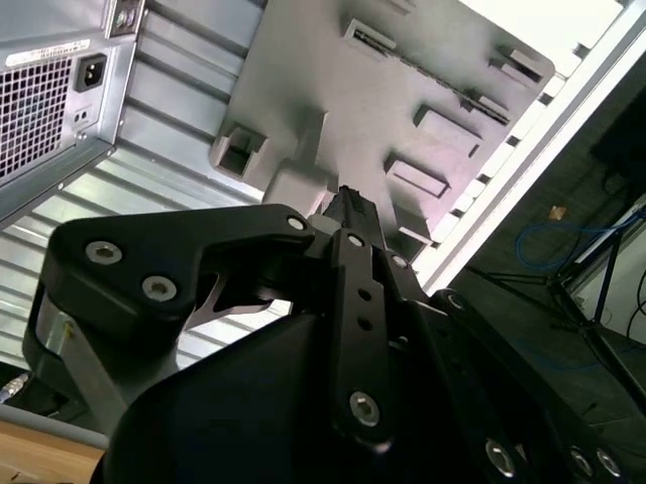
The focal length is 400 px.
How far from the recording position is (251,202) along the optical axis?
1.265ft

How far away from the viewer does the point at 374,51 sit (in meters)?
0.283

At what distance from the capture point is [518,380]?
0.095 meters

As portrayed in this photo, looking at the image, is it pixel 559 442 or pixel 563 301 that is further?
pixel 563 301

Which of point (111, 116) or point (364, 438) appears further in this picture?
point (111, 116)

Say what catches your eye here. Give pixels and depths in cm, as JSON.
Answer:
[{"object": "fixture", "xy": [333, 91], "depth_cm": 32.1}]

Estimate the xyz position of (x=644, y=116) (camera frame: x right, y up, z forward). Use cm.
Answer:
(87.4, 33.2, 107.1)

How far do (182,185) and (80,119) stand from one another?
0.326 feet

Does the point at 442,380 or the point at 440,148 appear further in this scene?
the point at 440,148

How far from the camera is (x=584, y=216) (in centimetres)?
127.4

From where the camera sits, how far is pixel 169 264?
0.080 metres

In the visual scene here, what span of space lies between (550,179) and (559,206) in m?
0.104

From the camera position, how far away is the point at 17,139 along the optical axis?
24.5cm

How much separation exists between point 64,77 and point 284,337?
273 mm

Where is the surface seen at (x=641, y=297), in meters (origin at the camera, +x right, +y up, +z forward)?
(1.026, -0.190, 1.268)

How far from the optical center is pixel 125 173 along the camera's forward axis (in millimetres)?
375

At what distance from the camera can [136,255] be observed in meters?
0.078

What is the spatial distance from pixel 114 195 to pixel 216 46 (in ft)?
0.580
